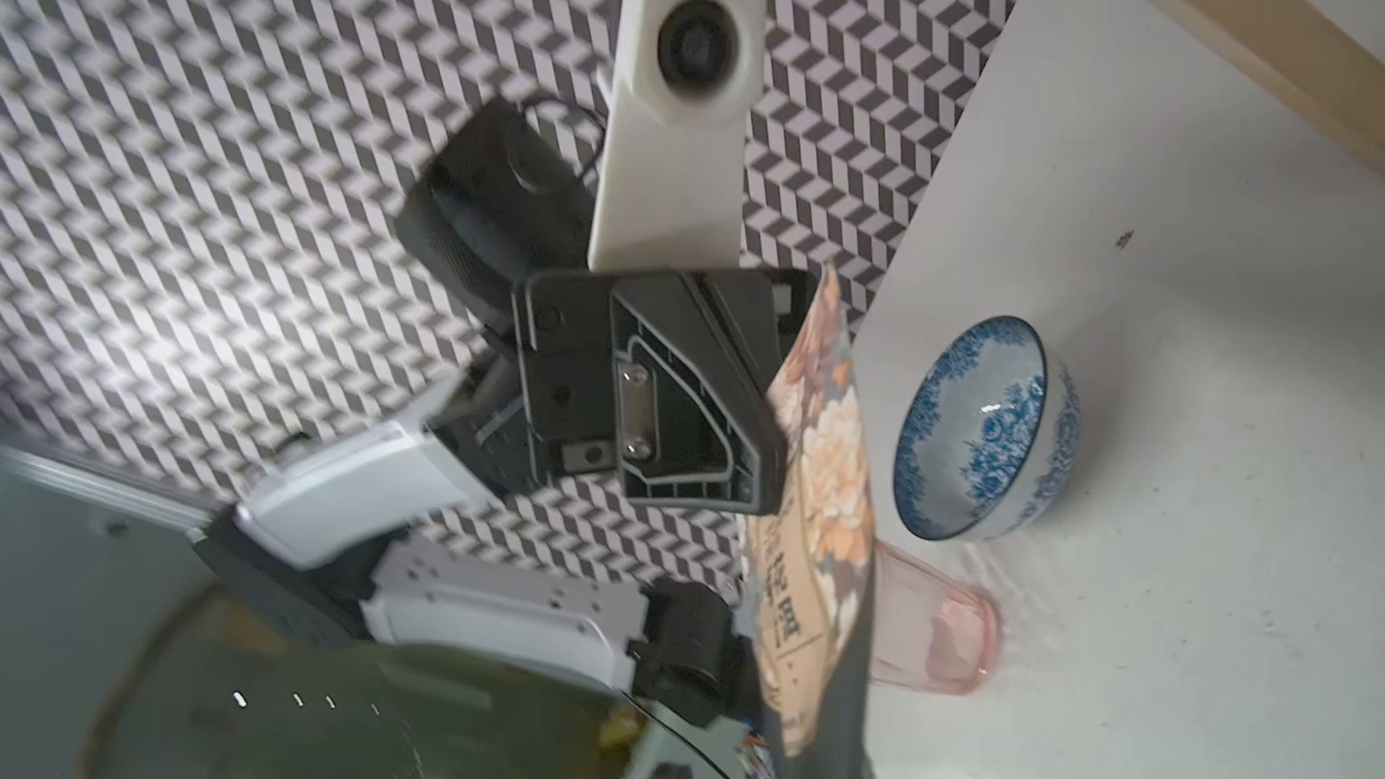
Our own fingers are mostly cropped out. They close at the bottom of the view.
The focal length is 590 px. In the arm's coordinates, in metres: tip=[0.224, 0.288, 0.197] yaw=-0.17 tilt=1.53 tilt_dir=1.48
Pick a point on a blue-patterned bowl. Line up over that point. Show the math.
Blue-patterned bowl: at (984, 449)
Spot straight below the gripper: below the picture
Gap right in the picture ≈ -0.013 m
Gap up in the picture ≈ 0.236 m
Picture right, in the arm's axes = (cos(yaw), sin(yaw)) = (cos(-0.17), sin(-0.17)) = (0.986, -0.169)
Picture up, in the arm's axes = (-sin(yaw), cos(yaw)) = (0.169, 0.986)
Move = gap right × picture right + gap up × picture up = -0.013 × (0.986, -0.169) + 0.236 × (0.169, 0.986) = (0.027, 0.235) m
New position = tip + move = (0.224, 0.288) + (0.027, 0.235) = (0.251, 0.523) m
Distance to move = √(0.027² + 0.235²) = 0.237 m
Lined up before the move (within 0.02 m)? 0.237 ≥ 0.02, so no
